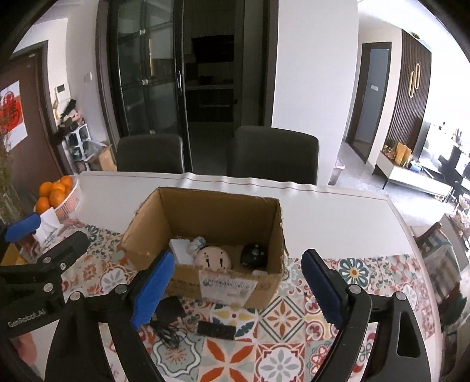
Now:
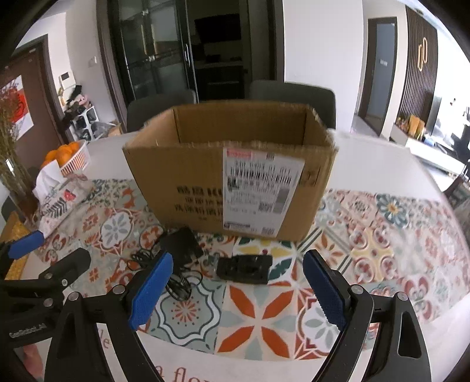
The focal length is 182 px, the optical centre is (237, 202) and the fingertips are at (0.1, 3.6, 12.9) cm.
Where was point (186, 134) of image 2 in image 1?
[171, 210]
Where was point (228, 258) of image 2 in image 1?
[205, 321]
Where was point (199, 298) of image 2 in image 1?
[185, 346]
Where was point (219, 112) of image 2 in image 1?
[199, 199]
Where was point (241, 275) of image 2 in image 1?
[214, 335]
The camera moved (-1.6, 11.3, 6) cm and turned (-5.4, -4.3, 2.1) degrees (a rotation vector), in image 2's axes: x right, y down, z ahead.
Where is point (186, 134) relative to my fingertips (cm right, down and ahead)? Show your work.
In image 1: (171, 210)
Lens distortion: too large to triangulate
Estimated depth ≈ 31.1 cm
Right of the camera ≈ -9.5 cm
Down from the camera ≈ -12.7 cm
From the fingertips = (right, down, depth) - fingertips = (-9.5, -12.7, 31.1) - (0.1, 3.6, 12.9) = (-9.6, -16.3, 18.2) cm
Is that point where the fingertips would close? no
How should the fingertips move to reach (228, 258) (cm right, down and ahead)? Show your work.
In image 1: (205, 321)
Lens distortion: too large to triangulate
Estimated depth ≈ 22.5 cm
Right of the camera ≈ -1.1 cm
Down from the camera ≈ 7.2 cm
From the fingertips = (right, down, depth) - fingertips = (-1.1, 7.2, 22.5) - (0.1, 3.6, 12.9) = (-1.2, 3.6, 9.6) cm
Is that point where the fingertips would close? no
